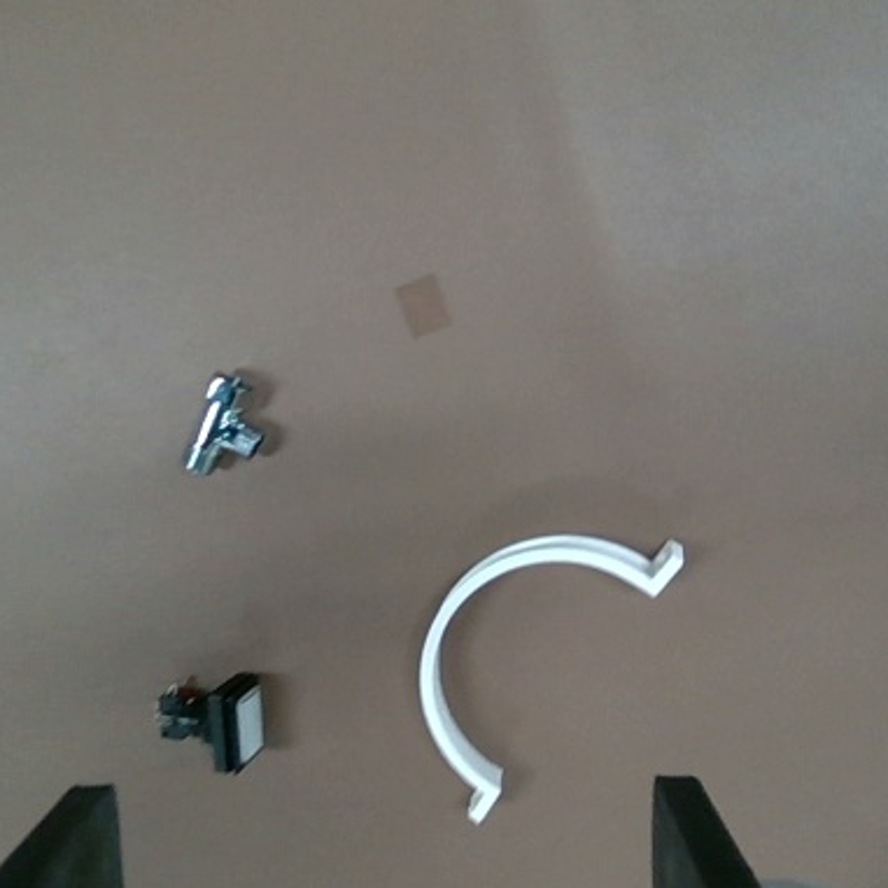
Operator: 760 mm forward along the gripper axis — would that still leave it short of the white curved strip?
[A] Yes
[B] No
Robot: B
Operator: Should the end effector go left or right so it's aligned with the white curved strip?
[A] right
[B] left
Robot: A
